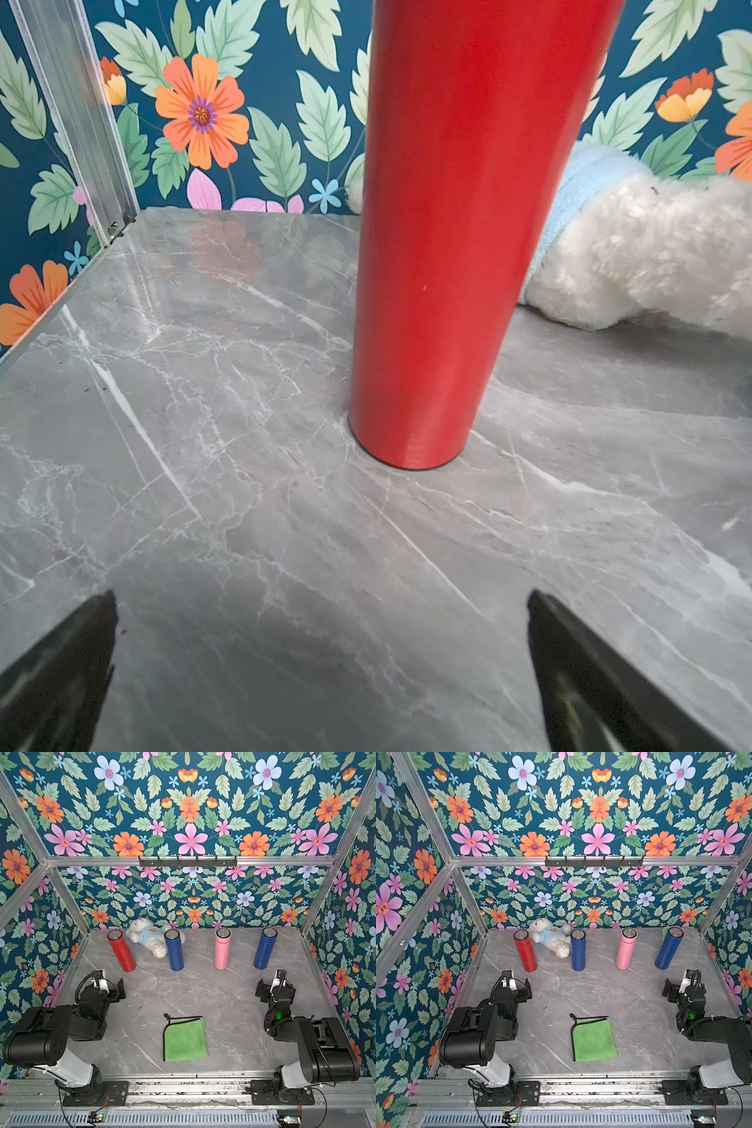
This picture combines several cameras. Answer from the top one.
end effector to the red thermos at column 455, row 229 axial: 7.1cm.
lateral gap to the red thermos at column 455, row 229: 3.8cm right.
